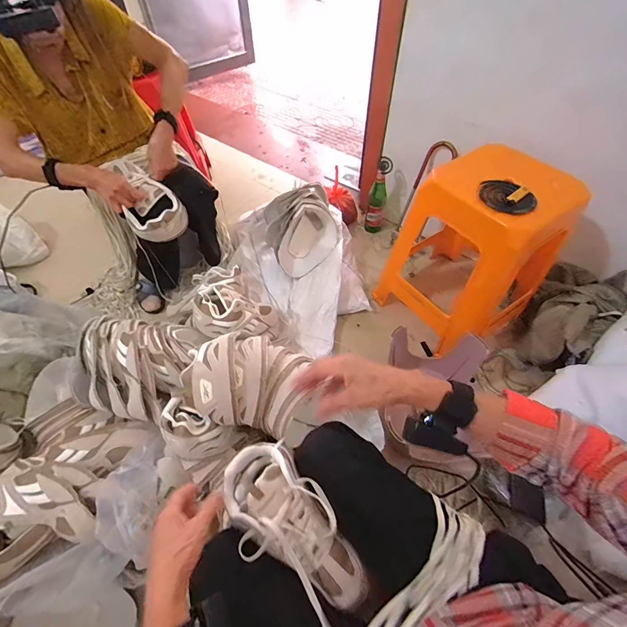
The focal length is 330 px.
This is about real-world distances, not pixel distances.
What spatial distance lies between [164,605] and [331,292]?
2.822 ft

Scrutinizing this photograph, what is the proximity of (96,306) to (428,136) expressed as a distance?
1.456 meters

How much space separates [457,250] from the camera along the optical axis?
4.394 feet

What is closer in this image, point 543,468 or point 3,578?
point 543,468

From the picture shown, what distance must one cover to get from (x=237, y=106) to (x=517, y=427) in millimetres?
2525

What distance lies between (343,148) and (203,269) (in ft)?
3.997

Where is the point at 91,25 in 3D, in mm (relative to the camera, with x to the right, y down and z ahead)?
(-545, -705, 800)

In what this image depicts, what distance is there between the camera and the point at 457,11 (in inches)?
43.72

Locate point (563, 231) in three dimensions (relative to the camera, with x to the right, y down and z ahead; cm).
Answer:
(67.1, -22.0, 87.4)

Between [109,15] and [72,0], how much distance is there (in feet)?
0.244

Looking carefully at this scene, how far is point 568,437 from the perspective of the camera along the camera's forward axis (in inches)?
12.85

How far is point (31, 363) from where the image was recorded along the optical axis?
89.2 cm

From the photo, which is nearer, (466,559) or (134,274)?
(466,559)

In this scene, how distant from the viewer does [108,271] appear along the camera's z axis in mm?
1186

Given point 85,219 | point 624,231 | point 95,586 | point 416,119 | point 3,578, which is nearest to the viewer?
point 3,578

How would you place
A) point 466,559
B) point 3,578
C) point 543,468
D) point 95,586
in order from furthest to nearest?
point 95,586 > point 3,578 > point 466,559 > point 543,468

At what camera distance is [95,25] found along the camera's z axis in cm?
79.9

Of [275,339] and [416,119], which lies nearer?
[275,339]

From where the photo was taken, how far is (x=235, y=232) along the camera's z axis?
4.035 feet

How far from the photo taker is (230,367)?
0.534m

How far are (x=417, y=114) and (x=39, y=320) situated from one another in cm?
157.2

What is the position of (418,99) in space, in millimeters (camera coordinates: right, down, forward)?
(416, -850, 1293)

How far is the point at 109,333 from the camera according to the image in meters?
0.762
